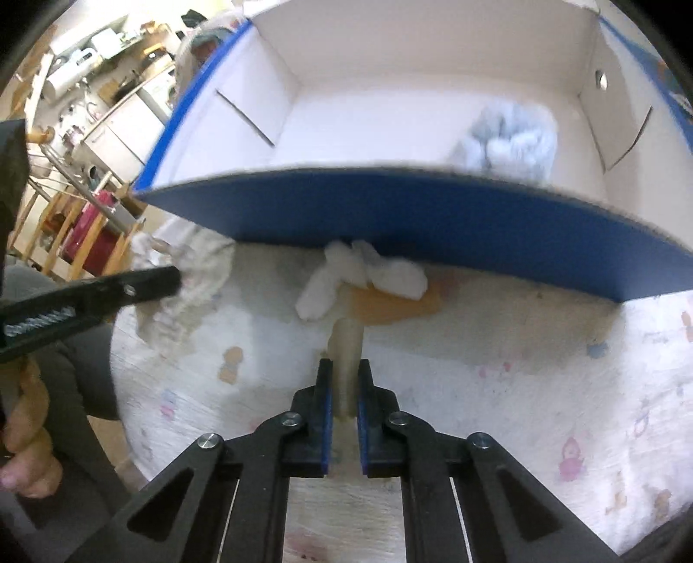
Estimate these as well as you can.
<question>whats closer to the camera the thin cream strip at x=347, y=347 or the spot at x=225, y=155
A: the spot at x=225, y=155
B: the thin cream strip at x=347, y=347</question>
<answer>B</answer>
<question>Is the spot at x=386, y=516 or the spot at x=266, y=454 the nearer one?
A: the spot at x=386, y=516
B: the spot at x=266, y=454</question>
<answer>B</answer>
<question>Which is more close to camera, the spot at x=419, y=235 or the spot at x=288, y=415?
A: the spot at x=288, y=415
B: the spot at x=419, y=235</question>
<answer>A</answer>
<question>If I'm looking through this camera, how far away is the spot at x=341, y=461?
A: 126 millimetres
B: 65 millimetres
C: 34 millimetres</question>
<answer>A</answer>
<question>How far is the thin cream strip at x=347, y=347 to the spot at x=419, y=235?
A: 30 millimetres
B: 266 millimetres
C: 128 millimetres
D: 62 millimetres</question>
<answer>D</answer>
